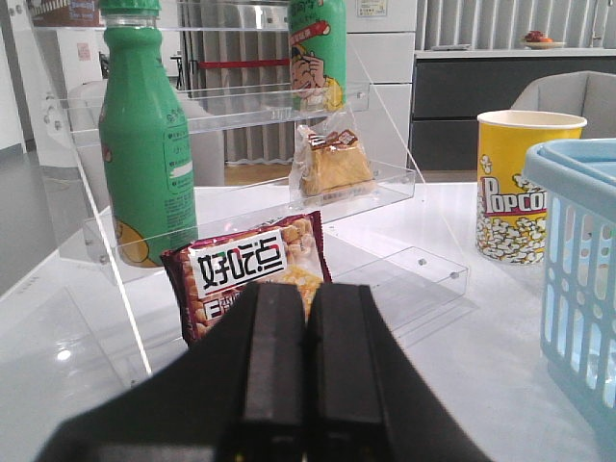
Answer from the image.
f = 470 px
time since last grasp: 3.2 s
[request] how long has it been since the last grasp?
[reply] it's been 3.2 seconds since the last grasp.
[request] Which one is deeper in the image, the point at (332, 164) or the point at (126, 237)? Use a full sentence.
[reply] Comparing the point at (332, 164) and the point at (126, 237), the more distant object is the point at (332, 164).
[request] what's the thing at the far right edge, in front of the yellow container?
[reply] a light blue plastic basket
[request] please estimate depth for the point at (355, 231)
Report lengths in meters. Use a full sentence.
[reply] The distance between the camera and the point at (355, 231) comes out to 0.708 m.
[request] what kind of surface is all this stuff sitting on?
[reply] it's sitting on a smooth white tabletop or counter.
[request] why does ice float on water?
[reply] ice floats because it's less dense than liquid water.
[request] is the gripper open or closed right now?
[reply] it looks closed
